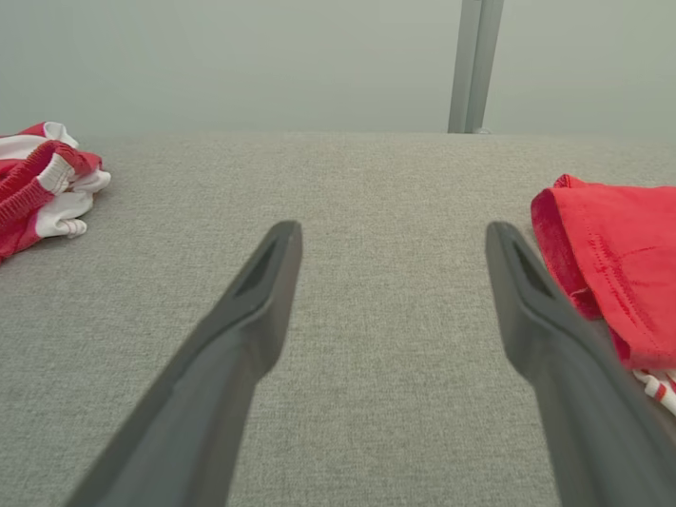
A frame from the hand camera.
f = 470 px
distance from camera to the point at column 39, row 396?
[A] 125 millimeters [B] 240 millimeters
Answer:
B
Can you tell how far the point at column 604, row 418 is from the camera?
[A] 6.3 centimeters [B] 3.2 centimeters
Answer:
A
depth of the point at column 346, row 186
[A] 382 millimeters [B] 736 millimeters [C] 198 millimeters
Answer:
A
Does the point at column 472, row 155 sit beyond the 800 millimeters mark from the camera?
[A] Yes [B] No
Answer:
B
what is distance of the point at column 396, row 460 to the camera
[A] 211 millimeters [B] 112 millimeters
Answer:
A
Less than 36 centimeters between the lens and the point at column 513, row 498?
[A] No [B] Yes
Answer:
B
